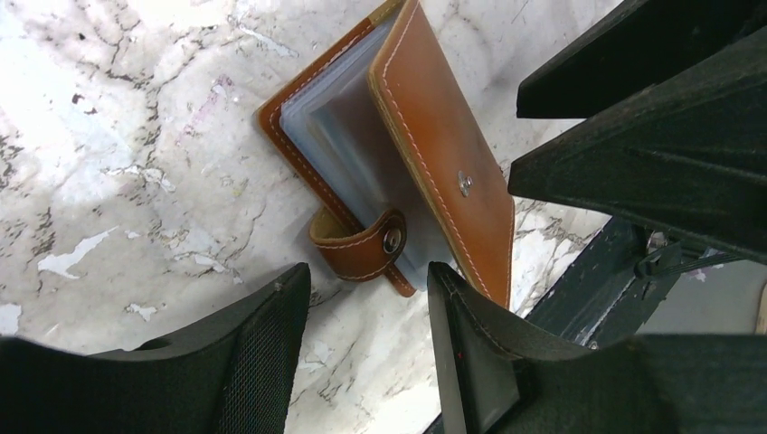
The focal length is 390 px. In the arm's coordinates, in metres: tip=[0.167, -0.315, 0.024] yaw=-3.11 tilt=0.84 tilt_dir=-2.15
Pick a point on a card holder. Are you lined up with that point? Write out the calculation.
Card holder: at (368, 124)
Going straight down, the gripper lands at: (368, 270)
Error right in the image ≈ -0.001 m
Error up in the image ≈ 0.054 m
Image right, in the arm's axes = (cos(yaw), sin(yaw)) = (cos(-3.11), sin(-3.11)) = (-1.000, -0.032)
Image up, in the arm's axes = (-sin(yaw), cos(yaw)) = (0.032, -1.000)
Move = error right * image right + error up * image up = -0.001 * (-1.000, -0.032) + 0.054 * (0.032, -1.000) = (0.003, -0.054) m
Goal = tip + move = (0.167, -0.315) + (0.003, -0.054) = (0.170, -0.369) m
Distance to move = sqrt(0.003^2 + (-0.054)^2) = 0.054 m
Lined up (within 0.02 m)? 0.054 >= 0.02, so no
